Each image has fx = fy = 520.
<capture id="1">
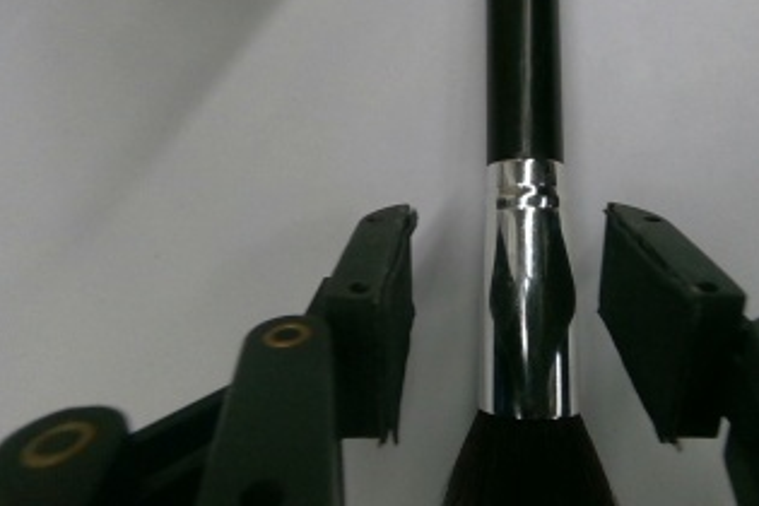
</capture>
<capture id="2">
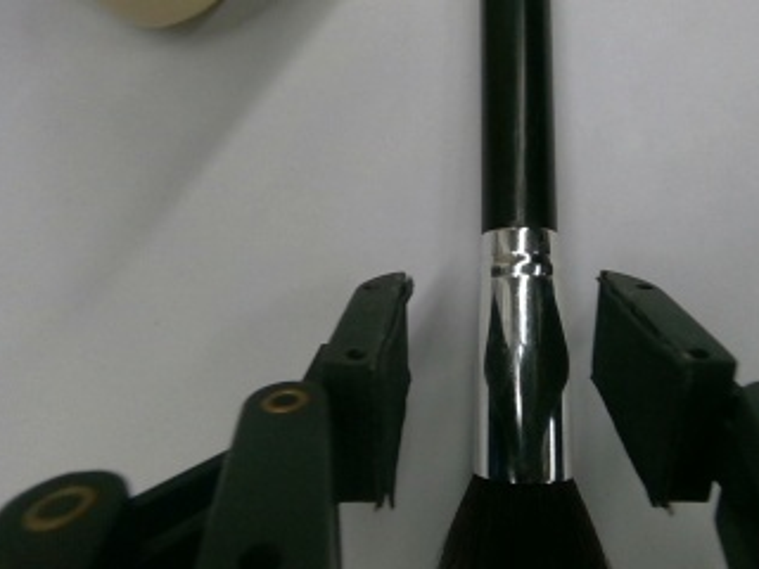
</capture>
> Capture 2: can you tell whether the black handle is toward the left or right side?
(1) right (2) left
1
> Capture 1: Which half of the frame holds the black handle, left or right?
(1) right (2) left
1
